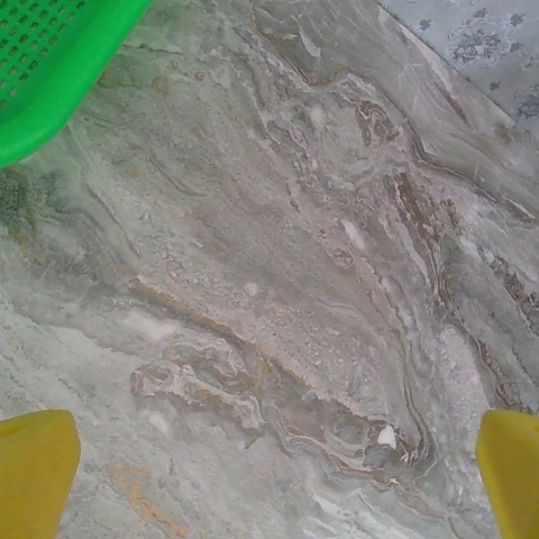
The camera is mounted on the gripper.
How far ahead of the fingertips is the green basket at pixel (1, 70), measured along the gripper's pointing direction?
Options: 8.9 inches | 14.0 inches | 5.7 inches | 22.1 inches
8.9 inches
wrist view, how much up or down to line the jaws with the green basket at pixel (1, 70)?
Options: 2.6 inches down | 2.6 inches up
2.6 inches up
How far across, left or right, is the green basket at pixel (1, 70) from the jaws?
Options: 6.7 inches to the right | 6.7 inches to the left
6.7 inches to the left
